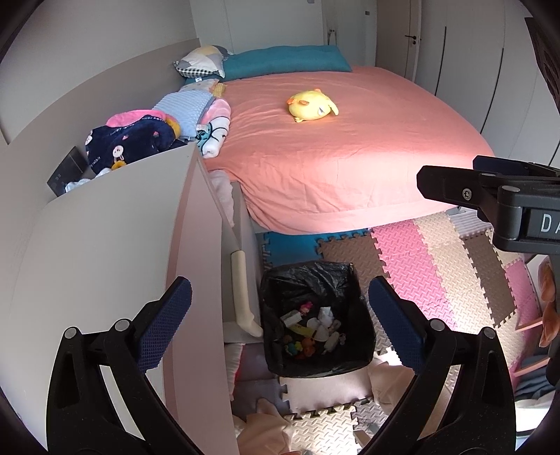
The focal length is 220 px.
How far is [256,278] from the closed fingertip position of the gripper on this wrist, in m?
0.606

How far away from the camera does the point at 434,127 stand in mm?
828

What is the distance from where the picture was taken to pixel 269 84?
1.273 m

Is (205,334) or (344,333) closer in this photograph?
(205,334)

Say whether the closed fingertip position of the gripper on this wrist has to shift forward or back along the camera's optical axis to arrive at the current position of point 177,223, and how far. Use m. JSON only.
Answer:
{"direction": "forward", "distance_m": 0.089}

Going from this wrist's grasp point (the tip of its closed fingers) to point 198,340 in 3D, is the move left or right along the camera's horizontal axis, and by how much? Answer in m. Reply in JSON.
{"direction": "left", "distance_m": 0.094}

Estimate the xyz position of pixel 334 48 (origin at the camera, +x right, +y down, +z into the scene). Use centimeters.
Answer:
(49.8, -165.0, 148.3)

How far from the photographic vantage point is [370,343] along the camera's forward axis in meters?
0.551

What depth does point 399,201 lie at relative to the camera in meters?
0.891

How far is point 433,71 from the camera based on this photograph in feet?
4.852

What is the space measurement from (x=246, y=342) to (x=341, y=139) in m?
0.882

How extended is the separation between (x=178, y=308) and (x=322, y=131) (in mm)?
863

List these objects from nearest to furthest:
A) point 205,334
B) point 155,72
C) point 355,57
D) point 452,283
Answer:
point 205,334, point 452,283, point 155,72, point 355,57

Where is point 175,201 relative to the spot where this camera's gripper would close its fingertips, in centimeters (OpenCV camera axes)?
(-12.7, -6.2, 10.5)

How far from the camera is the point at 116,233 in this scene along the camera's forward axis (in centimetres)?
21.3

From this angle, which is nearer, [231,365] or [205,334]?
[205,334]

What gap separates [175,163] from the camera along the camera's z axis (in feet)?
0.932

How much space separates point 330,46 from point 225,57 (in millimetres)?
987

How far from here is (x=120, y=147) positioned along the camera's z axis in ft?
1.417

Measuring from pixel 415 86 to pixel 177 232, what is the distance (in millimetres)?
1931

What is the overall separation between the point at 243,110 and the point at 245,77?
2.458 ft

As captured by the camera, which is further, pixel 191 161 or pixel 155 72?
pixel 155 72

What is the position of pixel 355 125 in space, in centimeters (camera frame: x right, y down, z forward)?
(32.0, -42.6, 83.2)

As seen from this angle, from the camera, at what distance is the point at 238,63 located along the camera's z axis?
4.518 ft

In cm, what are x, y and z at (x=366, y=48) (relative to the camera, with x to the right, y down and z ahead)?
(160.2, -329.1, 281.9)

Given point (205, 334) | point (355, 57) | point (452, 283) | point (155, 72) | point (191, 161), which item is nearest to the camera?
point (205, 334)

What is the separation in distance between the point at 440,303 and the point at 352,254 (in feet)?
1.691
